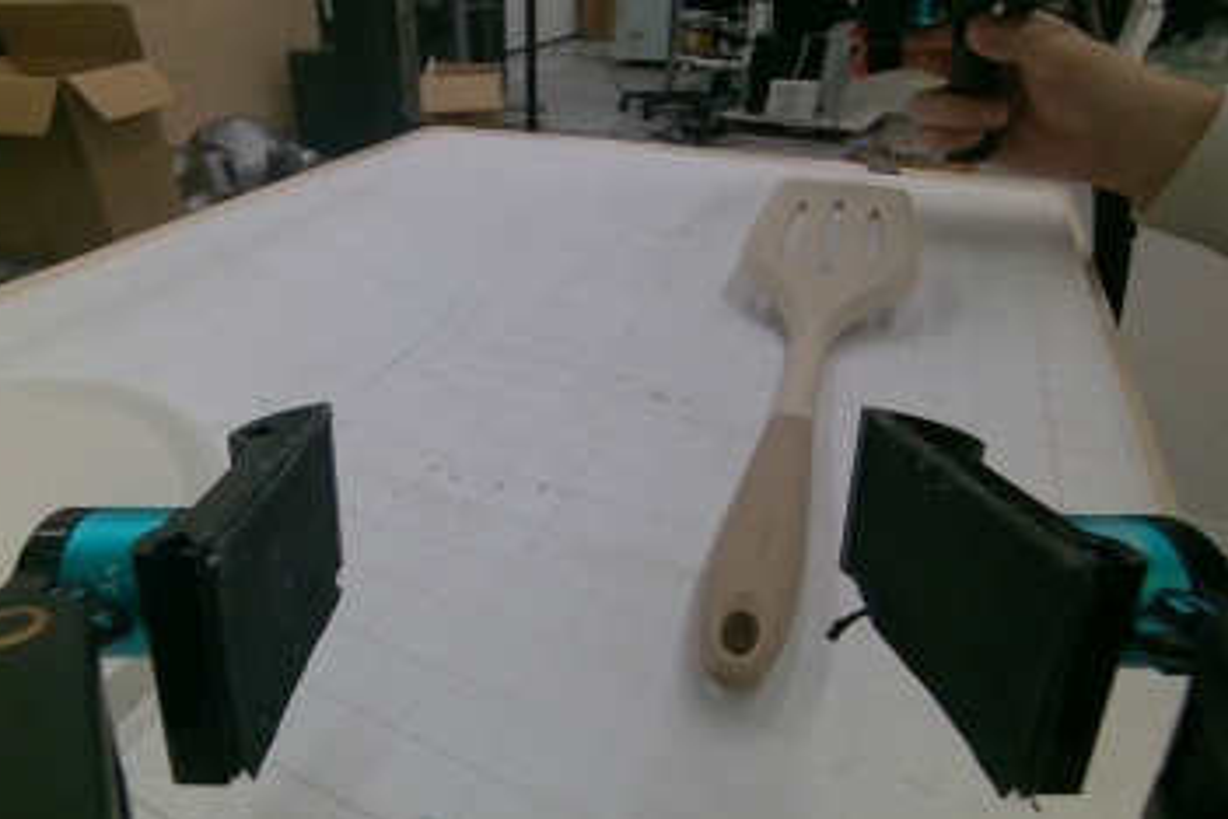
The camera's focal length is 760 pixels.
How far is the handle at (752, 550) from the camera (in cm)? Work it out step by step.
True size ≈ 2.3 cm
Edge pixels: (716, 545), (802, 559)
Size in the image = sqrt((802 - 716)^2 + (559 - 545)^2) = 87 px
Distance from the camera = focal length * true size / size in the image = 760 * 2.3 / 87 = 20.1 cm
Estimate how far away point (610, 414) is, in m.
0.288
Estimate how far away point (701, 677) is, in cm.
18.8
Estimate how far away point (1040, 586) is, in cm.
6.7
